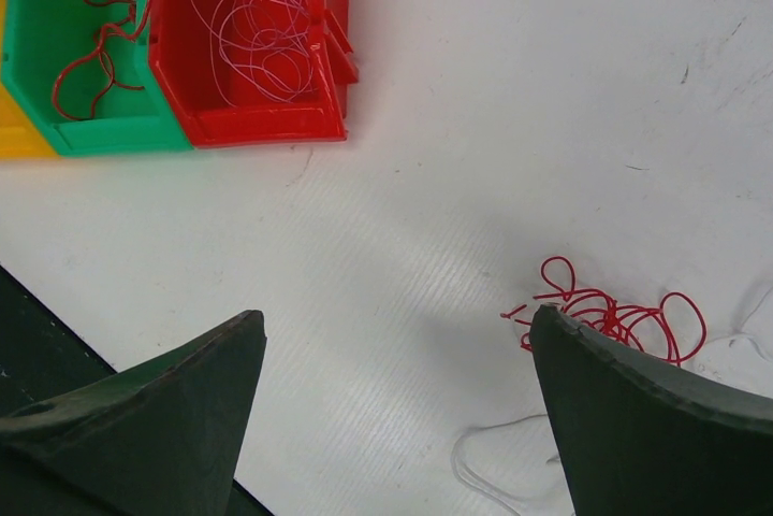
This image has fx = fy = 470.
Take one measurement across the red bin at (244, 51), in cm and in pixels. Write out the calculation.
Actual span ≈ 13.5 cm
Opposite edges: (154, 73), (358, 73)
Span in the image = 358 - 154 = 204 px
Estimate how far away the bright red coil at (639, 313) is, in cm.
28.5
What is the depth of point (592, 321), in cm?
30.3
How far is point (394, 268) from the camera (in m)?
0.334
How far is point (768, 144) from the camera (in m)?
0.289
